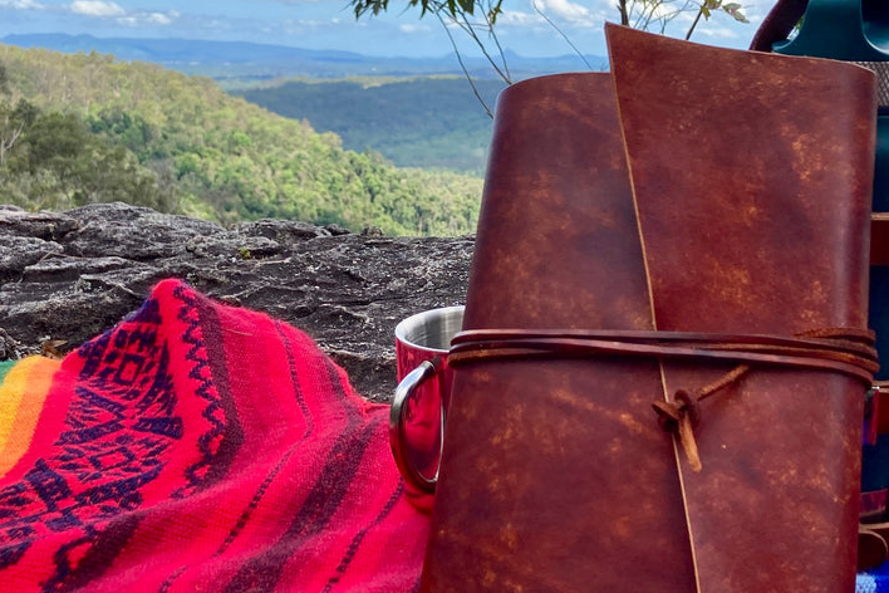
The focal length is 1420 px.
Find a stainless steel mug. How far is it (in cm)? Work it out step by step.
Position in the image: (421, 396)
Edges: (412, 500), (430, 309)
Apparent size = sqrt((430 - 412)^2 + (500 - 309)^2) = 192 px
Real size ≈ 9.7 cm
Depth = focal length * real size / apparent size = 1420 * 9.7 / 192 = 71.7 cm
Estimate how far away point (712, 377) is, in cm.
50.4
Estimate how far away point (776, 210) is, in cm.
51.4
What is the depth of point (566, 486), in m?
0.51
